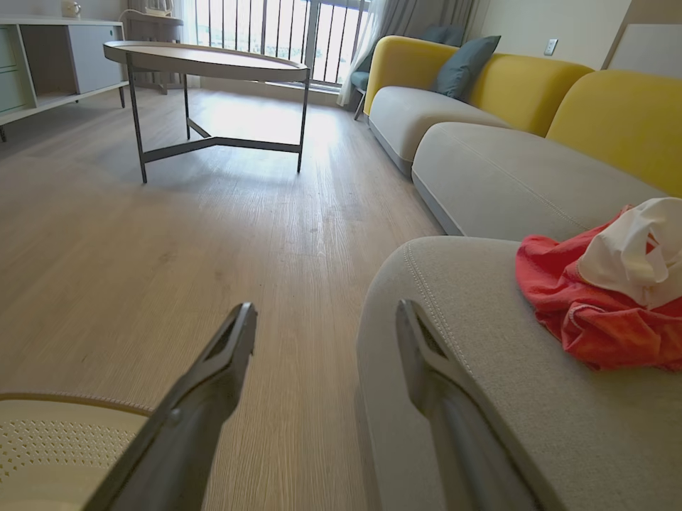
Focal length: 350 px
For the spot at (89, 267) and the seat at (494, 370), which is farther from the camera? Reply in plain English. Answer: As for the spot at (89, 267) and the seat at (494, 370), the farther away is the spot at (89, 267).
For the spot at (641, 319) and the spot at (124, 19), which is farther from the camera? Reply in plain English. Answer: As for the spot at (641, 319) and the spot at (124, 19), the farther away is the spot at (124, 19).
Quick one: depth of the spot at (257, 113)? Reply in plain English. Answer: Measured from the camera, the spot at (257, 113) is 9 feet away.
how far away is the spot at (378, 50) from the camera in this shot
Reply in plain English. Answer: The spot at (378, 50) has a depth from the camera of 9 feet.
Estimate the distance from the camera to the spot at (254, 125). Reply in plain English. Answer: The spot at (254, 125) has a depth from the camera of 8 feet.
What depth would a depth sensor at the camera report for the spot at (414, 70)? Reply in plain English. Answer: The camera sees the spot at (414, 70) at a depth of 9 feet.
